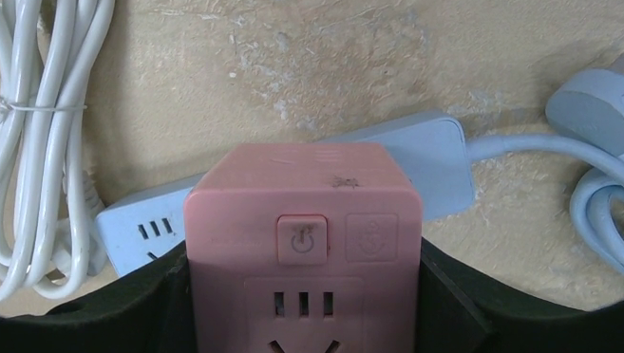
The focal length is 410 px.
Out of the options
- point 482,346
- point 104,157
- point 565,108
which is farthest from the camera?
point 104,157

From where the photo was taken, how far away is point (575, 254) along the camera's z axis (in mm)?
212

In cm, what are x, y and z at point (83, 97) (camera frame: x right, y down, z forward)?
(-10.7, -3.7, 19.0)

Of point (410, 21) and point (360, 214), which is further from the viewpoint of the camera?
point (410, 21)

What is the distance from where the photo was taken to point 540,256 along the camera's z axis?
213 mm

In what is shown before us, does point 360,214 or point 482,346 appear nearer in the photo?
point 482,346

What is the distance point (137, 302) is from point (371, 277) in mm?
53

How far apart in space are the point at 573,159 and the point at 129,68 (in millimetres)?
218

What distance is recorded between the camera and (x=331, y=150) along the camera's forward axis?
0.138m

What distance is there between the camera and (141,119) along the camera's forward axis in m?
0.205

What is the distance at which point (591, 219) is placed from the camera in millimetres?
189

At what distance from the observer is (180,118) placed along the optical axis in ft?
0.666

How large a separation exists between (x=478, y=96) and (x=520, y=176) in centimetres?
4.6

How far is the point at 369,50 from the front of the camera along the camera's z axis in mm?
187

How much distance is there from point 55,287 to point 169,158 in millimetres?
83

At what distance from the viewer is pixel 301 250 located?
9.7 cm

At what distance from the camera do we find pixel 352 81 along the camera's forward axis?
7.54 inches

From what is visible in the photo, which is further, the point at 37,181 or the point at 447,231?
the point at 447,231

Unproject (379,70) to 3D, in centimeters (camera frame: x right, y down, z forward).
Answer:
(3.1, -4.9, 18.9)

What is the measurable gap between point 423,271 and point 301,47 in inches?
4.84

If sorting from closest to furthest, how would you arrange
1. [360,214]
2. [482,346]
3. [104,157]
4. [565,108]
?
[482,346] → [360,214] → [565,108] → [104,157]

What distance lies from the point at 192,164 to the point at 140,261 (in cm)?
5.3

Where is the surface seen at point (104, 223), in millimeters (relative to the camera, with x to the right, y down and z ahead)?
(-97, 22, 194)
